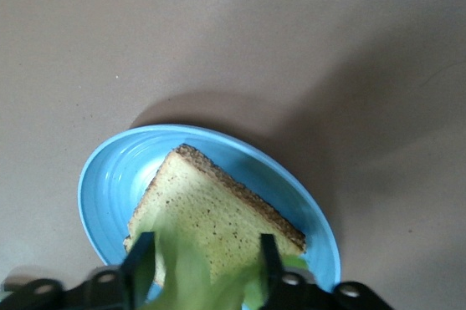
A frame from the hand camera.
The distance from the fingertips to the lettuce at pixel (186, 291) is 2.1 cm.
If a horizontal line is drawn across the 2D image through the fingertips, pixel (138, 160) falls above it.
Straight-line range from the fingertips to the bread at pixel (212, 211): 5.0 cm.
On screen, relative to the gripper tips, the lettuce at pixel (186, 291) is lower.
